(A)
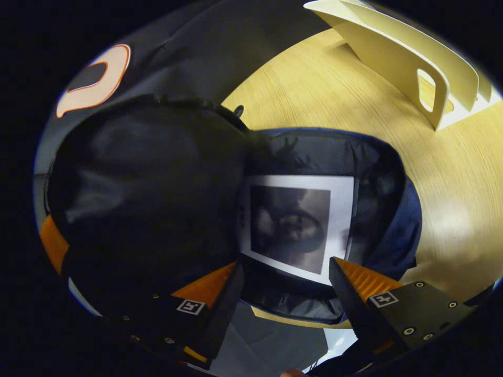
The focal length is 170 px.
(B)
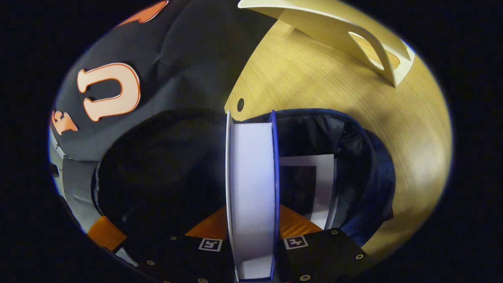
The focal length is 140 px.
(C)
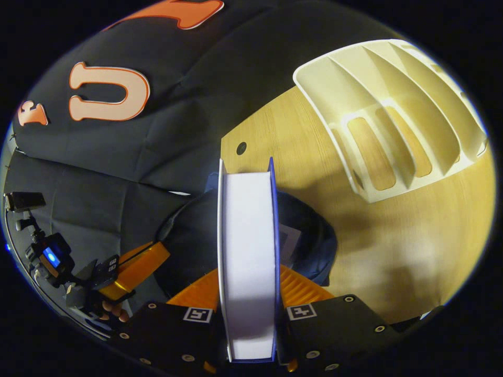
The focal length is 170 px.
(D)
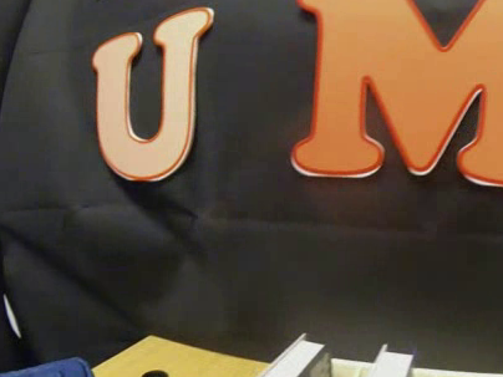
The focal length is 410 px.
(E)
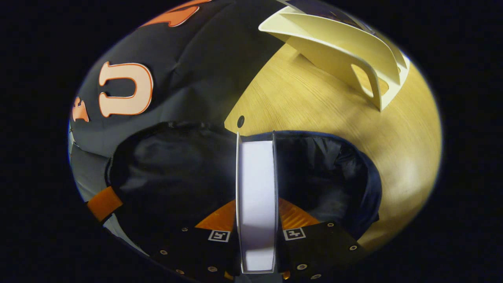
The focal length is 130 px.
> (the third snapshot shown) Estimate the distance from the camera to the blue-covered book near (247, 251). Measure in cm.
The distance from the camera to the blue-covered book near (247, 251) is 10.0 cm.
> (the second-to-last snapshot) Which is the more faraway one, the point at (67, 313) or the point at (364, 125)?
Looking at the point at (67, 313) and the point at (364, 125), the one further back is the point at (67, 313).
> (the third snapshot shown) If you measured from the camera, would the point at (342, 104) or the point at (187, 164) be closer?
Comparing the point at (342, 104) with the point at (187, 164), the nearer to the camera is the point at (342, 104).
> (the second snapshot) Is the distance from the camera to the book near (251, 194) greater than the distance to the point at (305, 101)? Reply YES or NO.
NO
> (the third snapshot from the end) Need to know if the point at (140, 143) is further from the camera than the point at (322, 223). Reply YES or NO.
YES
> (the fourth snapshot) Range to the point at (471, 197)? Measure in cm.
The scene depth at the point at (471, 197) is 45.0 cm.
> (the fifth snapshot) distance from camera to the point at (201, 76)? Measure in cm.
The distance between the lens and the point at (201, 76) is 37.9 cm.
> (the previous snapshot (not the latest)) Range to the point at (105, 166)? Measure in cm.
Looking through the camera, the point at (105, 166) is about 76.8 cm away.
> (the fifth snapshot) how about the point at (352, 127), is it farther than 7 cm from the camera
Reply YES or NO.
YES
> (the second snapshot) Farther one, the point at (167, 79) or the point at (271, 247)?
Depth comparison of the point at (167, 79) and the point at (271, 247): the farther is the point at (167, 79).
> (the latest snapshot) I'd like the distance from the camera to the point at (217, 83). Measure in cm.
The range from the camera to the point at (217, 83) is 43.9 cm.
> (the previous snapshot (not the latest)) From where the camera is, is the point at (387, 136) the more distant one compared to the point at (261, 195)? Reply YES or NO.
NO
